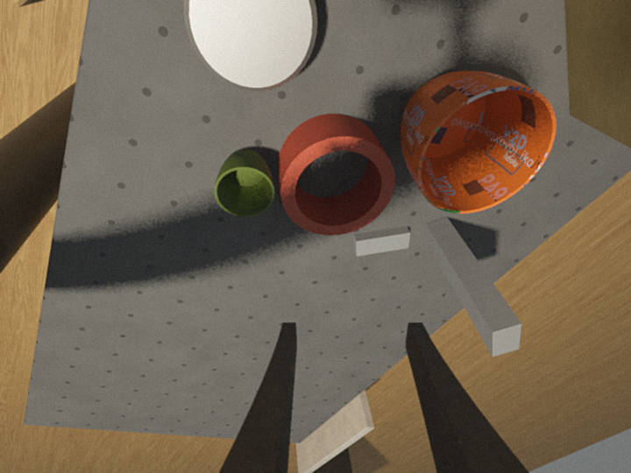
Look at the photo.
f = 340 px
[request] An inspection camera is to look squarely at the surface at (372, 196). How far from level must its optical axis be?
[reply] about 0°
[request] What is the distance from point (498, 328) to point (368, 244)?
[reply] about 0.155 m
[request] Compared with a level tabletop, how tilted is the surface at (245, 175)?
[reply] about 0°
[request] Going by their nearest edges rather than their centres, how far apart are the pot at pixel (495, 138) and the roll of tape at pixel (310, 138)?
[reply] about 0.011 m
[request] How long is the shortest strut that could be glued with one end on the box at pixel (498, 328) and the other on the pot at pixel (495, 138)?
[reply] about 0.074 m
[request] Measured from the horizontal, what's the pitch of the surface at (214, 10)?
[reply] about 0°
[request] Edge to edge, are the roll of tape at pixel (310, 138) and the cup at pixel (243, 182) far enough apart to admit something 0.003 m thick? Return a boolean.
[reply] true
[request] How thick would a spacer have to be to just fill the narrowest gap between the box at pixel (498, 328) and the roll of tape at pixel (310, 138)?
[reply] about 0.094 m
